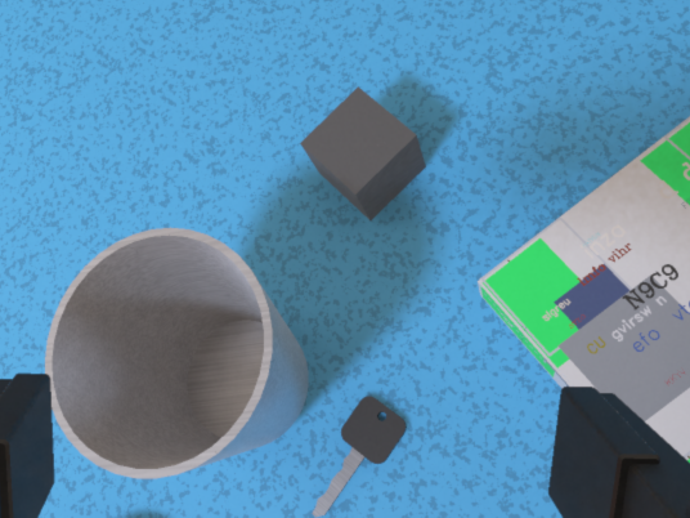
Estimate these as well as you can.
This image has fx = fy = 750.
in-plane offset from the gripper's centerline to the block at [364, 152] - 3.7 centimetres to the right, 2.8 centimetres up.
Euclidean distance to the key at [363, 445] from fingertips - 18.6 centimetres.
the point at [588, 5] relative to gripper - 14.9 centimetres to the right, 9.3 centimetres up, 23.8 centimetres forward.
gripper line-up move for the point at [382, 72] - 5.3 centimetres to the right, 6.0 centimetres up.
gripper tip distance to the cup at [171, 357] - 20.3 centimetres.
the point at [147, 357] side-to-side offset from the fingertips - 6.0 centimetres to the left.
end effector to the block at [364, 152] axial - 19.2 centimetres.
